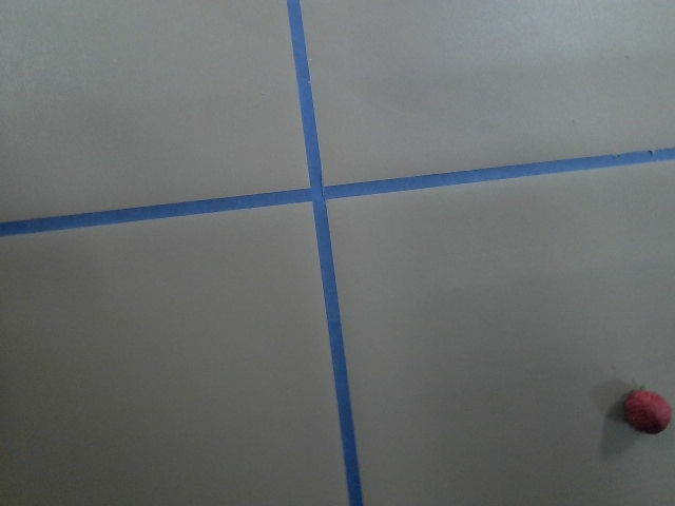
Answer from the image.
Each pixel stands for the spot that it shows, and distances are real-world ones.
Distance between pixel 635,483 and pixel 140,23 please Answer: 50.0 cm.
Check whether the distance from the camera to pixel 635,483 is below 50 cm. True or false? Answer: True.
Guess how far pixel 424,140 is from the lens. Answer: 36.8 cm.
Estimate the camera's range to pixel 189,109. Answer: 35.5 cm.
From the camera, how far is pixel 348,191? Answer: 36.1 cm.
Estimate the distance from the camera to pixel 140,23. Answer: 35.6 cm.
